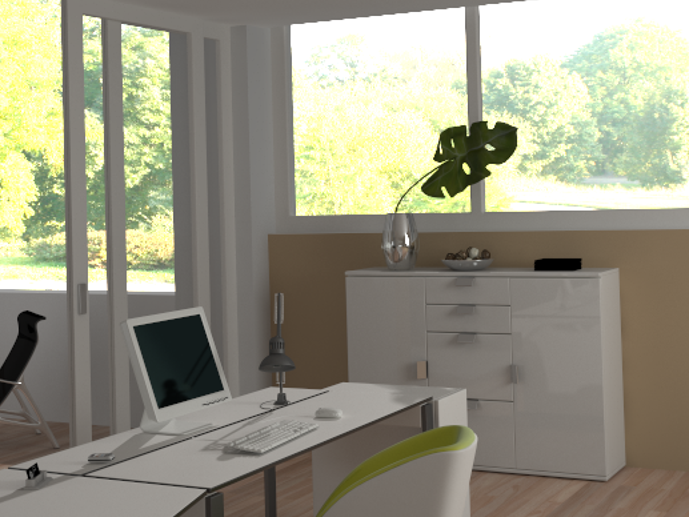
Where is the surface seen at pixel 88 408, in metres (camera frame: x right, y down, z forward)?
(-1.31, 0.76, 6.19)

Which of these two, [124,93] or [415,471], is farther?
[124,93]

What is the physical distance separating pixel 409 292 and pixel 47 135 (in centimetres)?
929

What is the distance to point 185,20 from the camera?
271 inches

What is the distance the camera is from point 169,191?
6.80 m

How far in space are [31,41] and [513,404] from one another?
10.3 m

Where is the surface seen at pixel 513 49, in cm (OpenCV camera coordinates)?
(99, -122, 678)

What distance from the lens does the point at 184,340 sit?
4.52 m

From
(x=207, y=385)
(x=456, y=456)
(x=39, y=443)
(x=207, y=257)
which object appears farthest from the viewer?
(x=39, y=443)

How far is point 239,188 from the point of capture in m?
7.40

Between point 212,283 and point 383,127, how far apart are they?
1418 millimetres

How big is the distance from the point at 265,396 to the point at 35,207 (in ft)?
34.2

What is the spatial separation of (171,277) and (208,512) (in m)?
3.34

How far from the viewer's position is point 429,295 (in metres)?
6.61

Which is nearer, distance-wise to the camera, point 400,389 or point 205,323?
point 205,323

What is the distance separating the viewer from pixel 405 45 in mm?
7114

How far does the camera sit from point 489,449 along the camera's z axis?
21.3 feet

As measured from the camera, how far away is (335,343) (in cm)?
736

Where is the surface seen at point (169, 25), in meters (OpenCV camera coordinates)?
(-1.01, -1.35, 6.74)

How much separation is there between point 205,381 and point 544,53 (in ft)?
10.5

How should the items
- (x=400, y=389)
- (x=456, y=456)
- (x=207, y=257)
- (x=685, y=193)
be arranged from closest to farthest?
(x=456, y=456)
(x=400, y=389)
(x=685, y=193)
(x=207, y=257)

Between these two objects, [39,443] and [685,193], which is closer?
[685,193]

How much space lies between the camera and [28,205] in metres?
14.8
